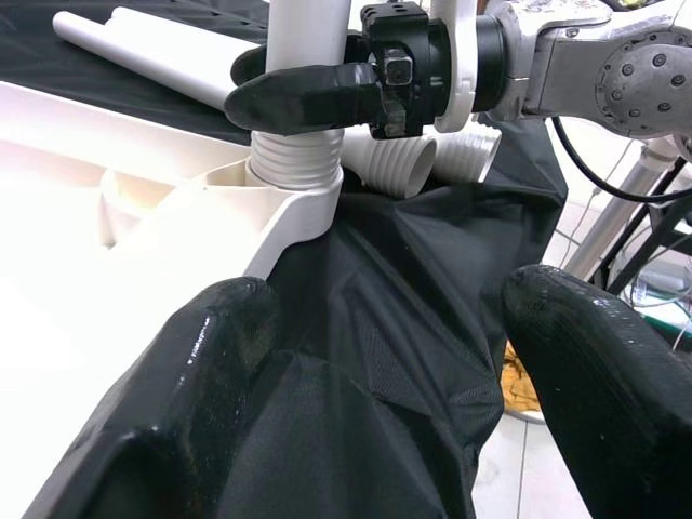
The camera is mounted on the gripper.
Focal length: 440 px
Does the spot at (568, 414) or the spot at (451, 354) sit farther from the camera?
The spot at (451, 354) is the more distant one.

Which has more distance from the camera: the spot at (340, 240) or the spot at (332, 311)?
the spot at (340, 240)

What's the camera depth reading for the spot at (72, 257)?
That's 8.2 in.

How far away from the viewer does the spot at (279, 238) sit?
8.5 in or so.

From where this photo was taken, how far away is the spot at (294, 93)?
7.1 in, roughly.

The spot at (332, 311) to the spot at (340, 240), how far?
Around 2.1 in.

